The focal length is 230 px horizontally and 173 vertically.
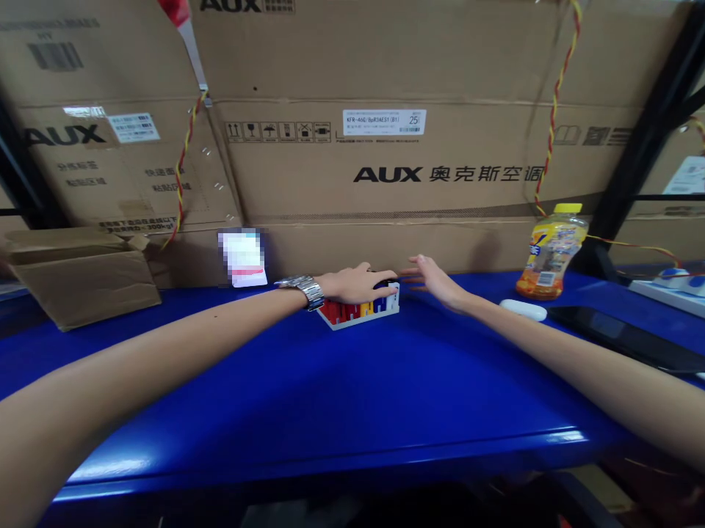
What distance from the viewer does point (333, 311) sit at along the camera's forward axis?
32.5 centimetres

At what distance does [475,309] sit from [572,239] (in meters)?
0.24

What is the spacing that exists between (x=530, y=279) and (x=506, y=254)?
157mm

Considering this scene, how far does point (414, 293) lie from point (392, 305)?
0.09 m

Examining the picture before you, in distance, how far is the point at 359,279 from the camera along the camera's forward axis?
0.30 meters

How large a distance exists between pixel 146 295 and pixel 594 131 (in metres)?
0.93

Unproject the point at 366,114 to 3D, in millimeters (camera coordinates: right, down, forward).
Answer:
(23, -342, 391)

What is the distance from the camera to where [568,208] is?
0.37m

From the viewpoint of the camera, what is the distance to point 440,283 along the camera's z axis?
32.4 centimetres

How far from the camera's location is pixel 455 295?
0.31 m

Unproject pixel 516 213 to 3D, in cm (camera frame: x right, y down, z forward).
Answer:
(36.2, -14.6, 51.3)

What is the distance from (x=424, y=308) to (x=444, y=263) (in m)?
0.20

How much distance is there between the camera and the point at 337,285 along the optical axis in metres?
0.28

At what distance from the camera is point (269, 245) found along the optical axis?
0.49 metres

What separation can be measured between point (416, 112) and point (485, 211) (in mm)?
286

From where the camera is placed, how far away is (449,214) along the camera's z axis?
49.0 centimetres

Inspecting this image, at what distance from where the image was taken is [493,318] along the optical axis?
285mm

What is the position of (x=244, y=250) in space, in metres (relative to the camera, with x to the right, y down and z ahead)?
(-0.232, -0.037, 0.479)
